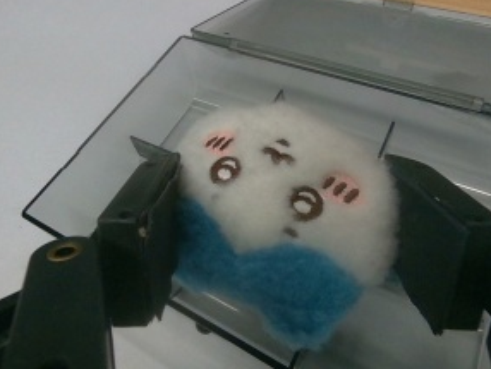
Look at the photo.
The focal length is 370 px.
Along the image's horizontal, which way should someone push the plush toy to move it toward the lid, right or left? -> right
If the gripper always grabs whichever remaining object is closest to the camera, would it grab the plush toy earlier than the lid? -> yes
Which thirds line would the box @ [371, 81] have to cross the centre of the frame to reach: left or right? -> left
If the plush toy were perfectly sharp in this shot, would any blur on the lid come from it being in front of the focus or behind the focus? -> behind the focus
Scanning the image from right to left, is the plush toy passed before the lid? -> no
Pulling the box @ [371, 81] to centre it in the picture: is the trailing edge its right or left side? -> right
